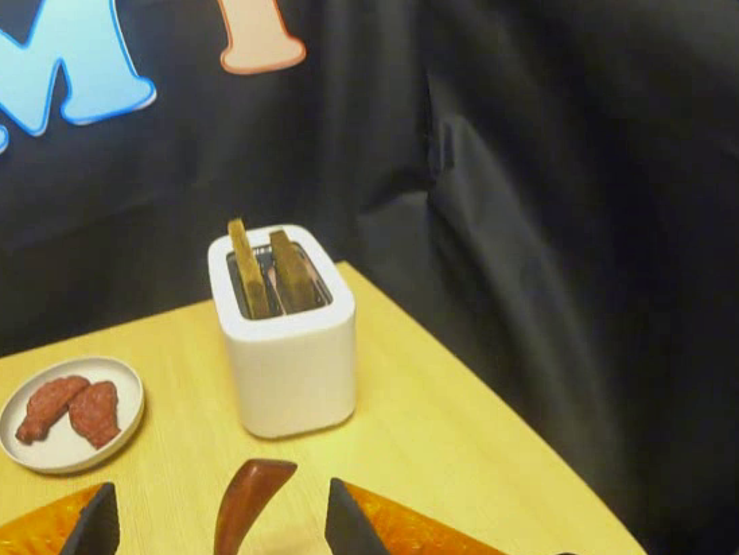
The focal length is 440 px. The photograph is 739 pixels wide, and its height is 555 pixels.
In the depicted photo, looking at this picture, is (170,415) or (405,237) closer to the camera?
(170,415)

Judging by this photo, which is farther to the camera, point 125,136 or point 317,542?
point 125,136

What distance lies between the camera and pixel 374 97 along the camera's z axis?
0.800m

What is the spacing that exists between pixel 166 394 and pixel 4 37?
667 millimetres

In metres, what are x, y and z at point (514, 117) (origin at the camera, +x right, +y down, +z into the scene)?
(0.298, -0.330, 0.733)

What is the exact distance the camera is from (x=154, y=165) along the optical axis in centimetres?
61.3

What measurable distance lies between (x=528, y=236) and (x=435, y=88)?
37.7 centimetres

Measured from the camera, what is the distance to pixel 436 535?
102 mm

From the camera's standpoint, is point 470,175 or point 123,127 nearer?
point 123,127

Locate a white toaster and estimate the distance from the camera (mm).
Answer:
(286, 337), 348 mm

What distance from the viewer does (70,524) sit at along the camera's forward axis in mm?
79

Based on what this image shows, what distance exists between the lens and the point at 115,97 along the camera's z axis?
1.755 feet

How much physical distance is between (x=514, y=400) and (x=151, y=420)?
706 mm

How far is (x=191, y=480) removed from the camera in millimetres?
358

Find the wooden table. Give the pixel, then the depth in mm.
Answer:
(434, 422), 436 mm

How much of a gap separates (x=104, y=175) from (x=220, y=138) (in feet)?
0.682

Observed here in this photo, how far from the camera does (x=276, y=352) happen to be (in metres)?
0.351

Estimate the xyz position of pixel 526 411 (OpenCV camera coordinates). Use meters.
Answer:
(0.347, 0.291, 0.819)

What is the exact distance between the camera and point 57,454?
353 mm
